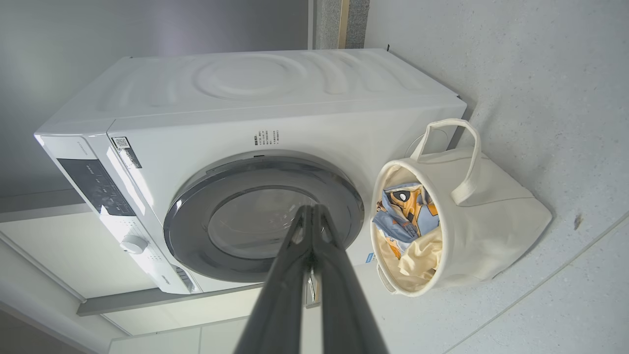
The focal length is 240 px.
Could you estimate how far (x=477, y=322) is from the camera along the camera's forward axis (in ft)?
1.99

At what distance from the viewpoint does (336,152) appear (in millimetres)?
515

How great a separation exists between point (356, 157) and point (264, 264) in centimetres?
43.7

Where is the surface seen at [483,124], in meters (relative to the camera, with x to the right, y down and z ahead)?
(0.390, -0.119, 0.548)

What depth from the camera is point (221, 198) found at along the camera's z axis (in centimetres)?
52.2

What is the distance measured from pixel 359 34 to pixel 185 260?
987 mm

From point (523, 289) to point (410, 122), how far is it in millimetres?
410

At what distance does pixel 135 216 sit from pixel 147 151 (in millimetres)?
190

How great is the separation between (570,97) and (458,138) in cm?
21.5

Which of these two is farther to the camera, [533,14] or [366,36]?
[366,36]

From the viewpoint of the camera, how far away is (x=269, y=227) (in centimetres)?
67.2

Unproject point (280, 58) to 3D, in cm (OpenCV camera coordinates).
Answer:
(-9.3, -35.0, 71.9)

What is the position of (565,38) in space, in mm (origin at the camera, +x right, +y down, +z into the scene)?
(410, -225, 370)

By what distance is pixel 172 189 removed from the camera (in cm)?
49.2

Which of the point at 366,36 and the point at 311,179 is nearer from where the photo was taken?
the point at 311,179

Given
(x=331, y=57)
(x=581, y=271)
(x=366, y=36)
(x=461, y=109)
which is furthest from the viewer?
(x=366, y=36)

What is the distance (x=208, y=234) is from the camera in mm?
590

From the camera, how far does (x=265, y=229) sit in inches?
26.57

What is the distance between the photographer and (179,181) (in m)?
0.48

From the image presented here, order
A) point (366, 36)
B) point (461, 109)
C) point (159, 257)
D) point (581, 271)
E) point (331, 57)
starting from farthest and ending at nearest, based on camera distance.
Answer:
1. point (366, 36)
2. point (331, 57)
3. point (159, 257)
4. point (461, 109)
5. point (581, 271)

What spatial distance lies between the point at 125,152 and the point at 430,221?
1.891ft

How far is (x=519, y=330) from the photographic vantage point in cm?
49.0
